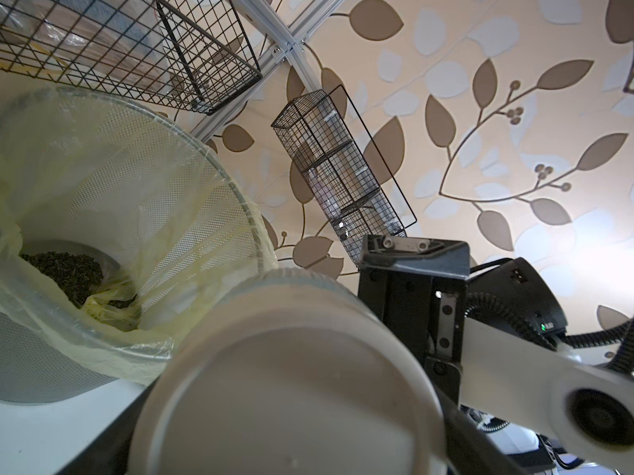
**Question:** Would you say pixel <514, 225> is behind the bin located at <200, 164>, depth-wise, from the camera's view? (Y/N)
**Answer:** Y

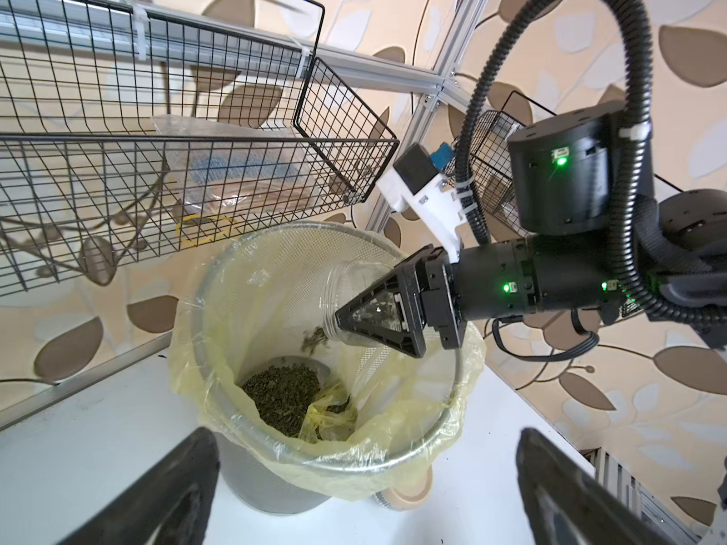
**Question:** Would you say pixel <48, 365> is behind pixel <514, 85>, depth-wise, from the camera's view? (Y/N)
**Answer:** N

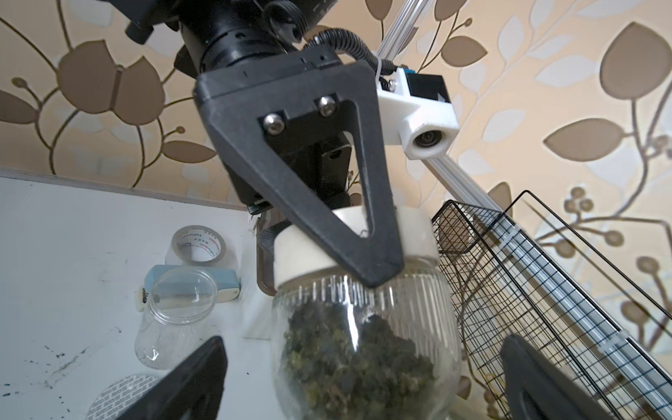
**Question:** Would you say pixel <163, 165> is behind pixel <508, 21>, depth-wise, from the camera's view? (Y/N)
**Answer:** Y

